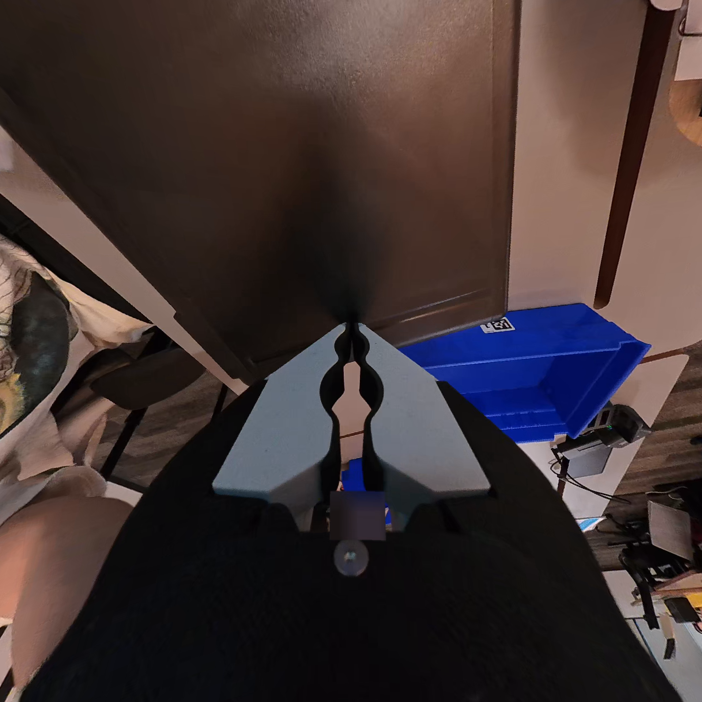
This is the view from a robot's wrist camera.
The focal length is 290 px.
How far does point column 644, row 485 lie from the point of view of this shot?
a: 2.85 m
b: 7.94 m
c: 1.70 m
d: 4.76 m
a: 2.85 m
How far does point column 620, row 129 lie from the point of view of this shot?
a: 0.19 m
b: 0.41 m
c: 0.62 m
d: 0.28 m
d: 0.28 m
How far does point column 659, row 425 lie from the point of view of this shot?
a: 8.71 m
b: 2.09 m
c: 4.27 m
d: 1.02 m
b: 2.09 m
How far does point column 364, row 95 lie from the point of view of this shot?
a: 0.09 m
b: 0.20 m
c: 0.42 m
a: 0.09 m
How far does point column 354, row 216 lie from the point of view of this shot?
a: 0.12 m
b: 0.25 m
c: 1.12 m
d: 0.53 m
a: 0.12 m
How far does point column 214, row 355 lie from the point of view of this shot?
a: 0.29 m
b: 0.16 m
b: 0.16 m
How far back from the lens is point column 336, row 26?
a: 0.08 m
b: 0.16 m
a: 0.08 m
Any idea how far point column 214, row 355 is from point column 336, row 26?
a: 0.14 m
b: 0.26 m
a: 0.14 m
